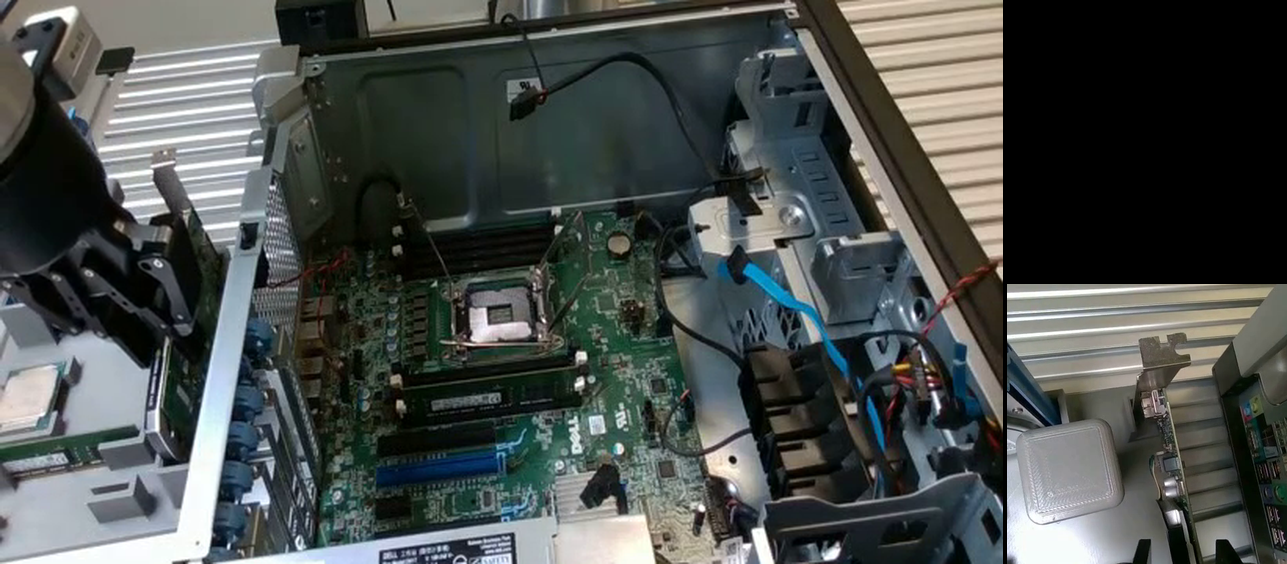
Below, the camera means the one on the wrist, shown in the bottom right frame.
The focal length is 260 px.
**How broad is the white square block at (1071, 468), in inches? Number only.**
1.1

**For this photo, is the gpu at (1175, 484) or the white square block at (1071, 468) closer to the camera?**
white square block

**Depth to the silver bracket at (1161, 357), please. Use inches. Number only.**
3.9

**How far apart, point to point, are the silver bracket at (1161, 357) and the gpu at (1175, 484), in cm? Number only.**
6.9

